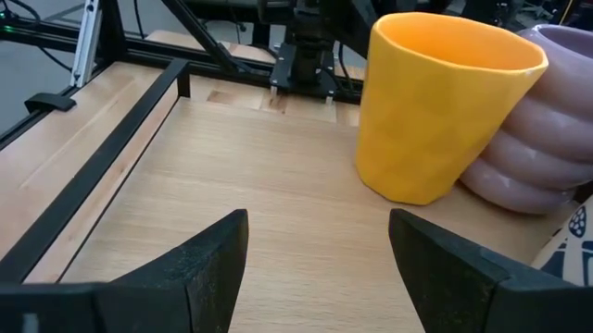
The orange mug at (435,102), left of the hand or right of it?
The orange mug at (435,102) is positioned to the gripper's right.
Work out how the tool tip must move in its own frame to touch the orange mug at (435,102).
The TCP reaches the orange mug at (435,102) after a tool-frame translation of 0.061 meters right, 0.034 meters up and 0.057 meters forward.
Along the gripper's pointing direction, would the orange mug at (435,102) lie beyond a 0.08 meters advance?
no
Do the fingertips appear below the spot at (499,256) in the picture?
No.
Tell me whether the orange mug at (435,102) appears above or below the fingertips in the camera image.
The orange mug at (435,102) appears above the fingertips in the camera image.
